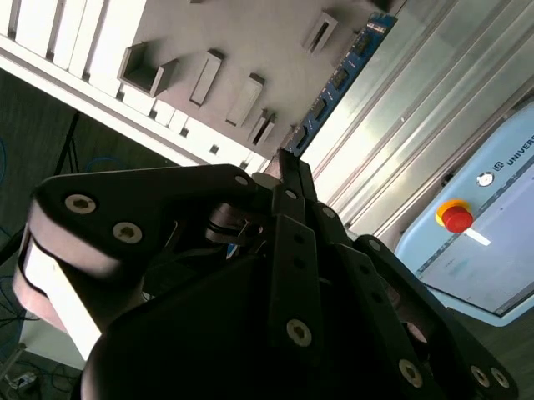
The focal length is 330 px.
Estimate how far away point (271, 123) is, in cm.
33.9
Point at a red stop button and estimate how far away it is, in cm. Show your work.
Location: (457, 217)
Endpoints: (445, 203), (464, 230)
Apparent size = √((464 - 445)² + (230 - 203)²) = 33 px
Real size ≈ 3.5 cm
Distance = focal length × real size / apparent size = 330 × 3.5 / 33 = 35.0 cm
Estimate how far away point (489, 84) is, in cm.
33.2
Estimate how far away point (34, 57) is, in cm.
35.0
